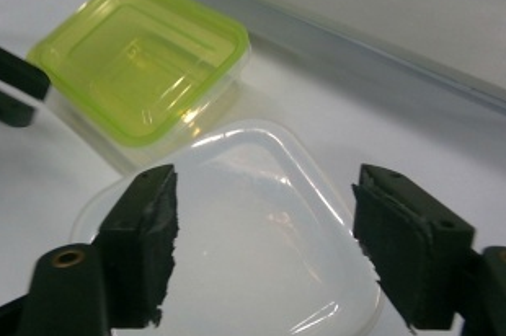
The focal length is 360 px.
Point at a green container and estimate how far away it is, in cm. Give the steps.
Position in the image: (136, 57)
Endpoints: (82, 112), (193, 1)
Size in the image = √((193 − 82)² + (112 − 1)²) = 157 px
Physical size ≈ 11.1 cm
Distance = focal length × physical size / size in the image = 360 × 11.1 / 157 = 25.5 cm
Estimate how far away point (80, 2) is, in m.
0.367
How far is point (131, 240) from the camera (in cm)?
6.9
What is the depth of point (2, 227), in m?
0.265
